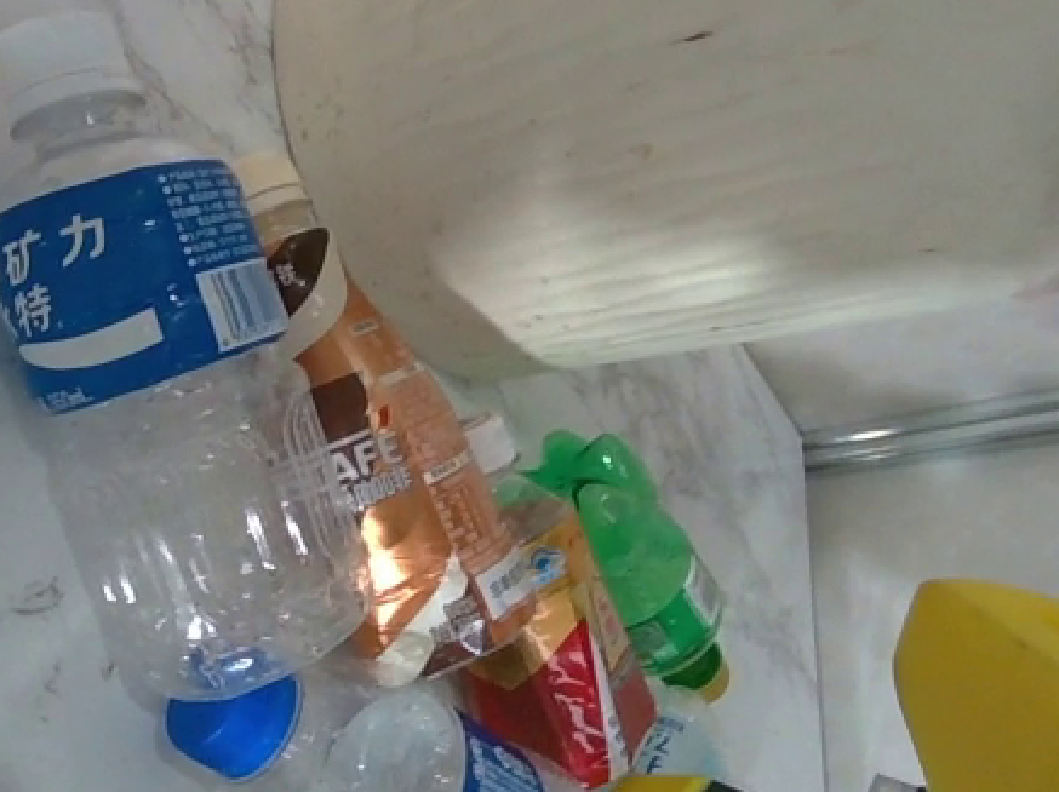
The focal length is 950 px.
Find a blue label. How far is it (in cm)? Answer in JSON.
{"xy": [132, 282], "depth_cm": 20.3}
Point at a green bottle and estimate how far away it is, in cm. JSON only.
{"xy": [665, 592], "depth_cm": 39.3}
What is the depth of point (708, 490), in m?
0.627
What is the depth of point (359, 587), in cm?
23.6
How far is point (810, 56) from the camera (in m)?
0.243
